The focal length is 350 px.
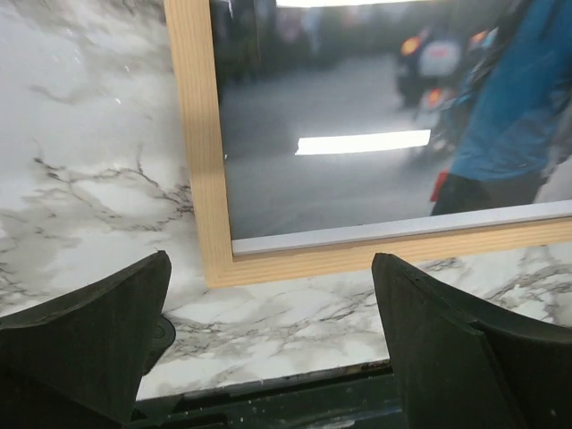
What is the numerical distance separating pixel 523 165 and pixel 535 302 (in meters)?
0.177

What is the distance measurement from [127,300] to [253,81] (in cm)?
12.9

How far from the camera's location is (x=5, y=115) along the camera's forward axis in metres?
0.180

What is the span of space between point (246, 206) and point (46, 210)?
0.119 m

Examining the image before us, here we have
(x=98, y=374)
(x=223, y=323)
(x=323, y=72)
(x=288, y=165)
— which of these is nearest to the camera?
(x=98, y=374)

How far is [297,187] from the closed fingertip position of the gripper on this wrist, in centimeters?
8.4

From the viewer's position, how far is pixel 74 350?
8.0 centimetres

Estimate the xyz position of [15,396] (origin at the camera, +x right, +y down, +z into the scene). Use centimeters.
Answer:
(-5.0, 3.2, 6.3)

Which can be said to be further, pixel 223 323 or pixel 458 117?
pixel 223 323

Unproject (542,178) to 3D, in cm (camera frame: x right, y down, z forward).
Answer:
(18.9, -3.0, 25.7)

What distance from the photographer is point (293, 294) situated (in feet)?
0.912

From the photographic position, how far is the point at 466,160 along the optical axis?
235 millimetres

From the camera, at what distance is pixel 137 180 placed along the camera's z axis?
210 mm

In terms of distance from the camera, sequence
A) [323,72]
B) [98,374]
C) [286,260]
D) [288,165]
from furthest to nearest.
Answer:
[286,260], [288,165], [323,72], [98,374]

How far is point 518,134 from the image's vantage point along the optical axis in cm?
23.3

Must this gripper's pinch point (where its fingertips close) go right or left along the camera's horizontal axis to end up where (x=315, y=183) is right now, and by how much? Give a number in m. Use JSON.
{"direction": "right", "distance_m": 0.023}

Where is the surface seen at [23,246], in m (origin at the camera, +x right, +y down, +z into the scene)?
(-0.165, 0.017, 0.215)

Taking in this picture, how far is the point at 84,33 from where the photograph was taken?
0.556 feet

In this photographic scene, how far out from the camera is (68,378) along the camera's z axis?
0.256ft

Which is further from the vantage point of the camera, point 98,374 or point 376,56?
point 376,56

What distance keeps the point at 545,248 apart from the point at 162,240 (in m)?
0.325

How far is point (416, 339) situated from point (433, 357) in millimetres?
11

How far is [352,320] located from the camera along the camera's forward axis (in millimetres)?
306

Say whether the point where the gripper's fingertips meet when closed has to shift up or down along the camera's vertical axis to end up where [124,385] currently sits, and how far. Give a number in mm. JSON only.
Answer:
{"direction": "down", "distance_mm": 32}

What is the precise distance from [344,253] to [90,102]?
0.180m

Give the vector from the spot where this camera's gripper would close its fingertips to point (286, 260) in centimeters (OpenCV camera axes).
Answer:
(0.5, 1.0, 9.1)

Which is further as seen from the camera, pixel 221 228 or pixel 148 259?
pixel 221 228
